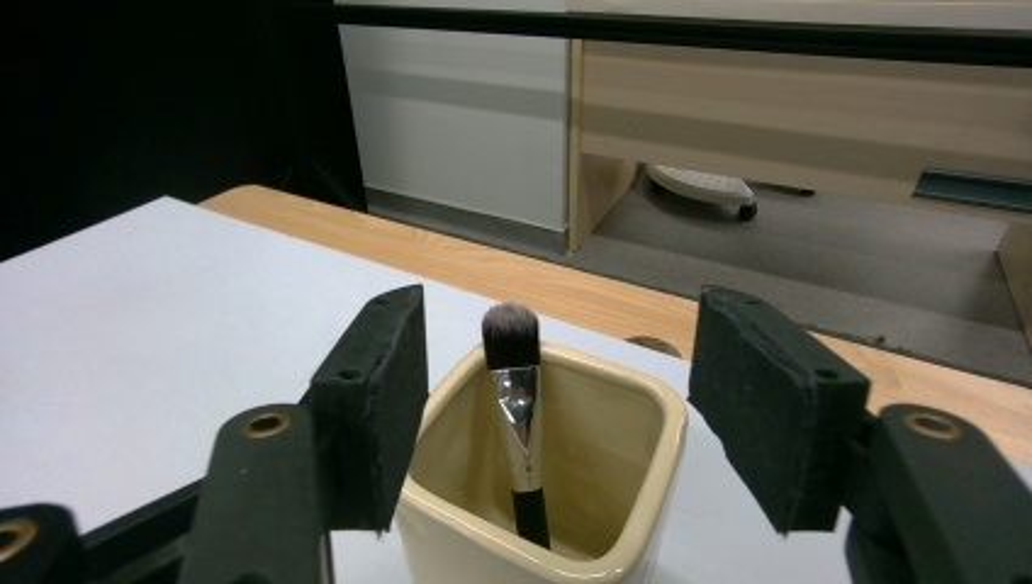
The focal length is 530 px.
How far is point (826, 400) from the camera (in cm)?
6.7
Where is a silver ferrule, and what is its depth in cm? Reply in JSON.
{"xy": [517, 417], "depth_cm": 19.1}
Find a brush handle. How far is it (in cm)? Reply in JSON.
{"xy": [529, 502], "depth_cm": 19.3}
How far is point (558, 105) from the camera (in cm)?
140.4
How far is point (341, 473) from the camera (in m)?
0.071
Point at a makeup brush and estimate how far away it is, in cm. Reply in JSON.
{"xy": [509, 322], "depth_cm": 19.2}
